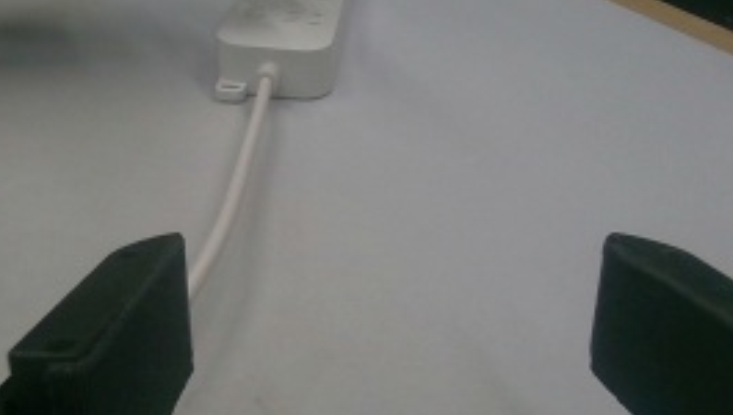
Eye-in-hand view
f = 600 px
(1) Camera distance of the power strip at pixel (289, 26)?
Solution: 35.6 cm
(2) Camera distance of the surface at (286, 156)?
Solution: 30.5 cm
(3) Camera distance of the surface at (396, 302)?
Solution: 23.4 cm
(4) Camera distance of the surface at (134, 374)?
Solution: 7.5 cm
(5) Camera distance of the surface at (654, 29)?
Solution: 48.4 cm
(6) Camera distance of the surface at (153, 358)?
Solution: 8.2 cm
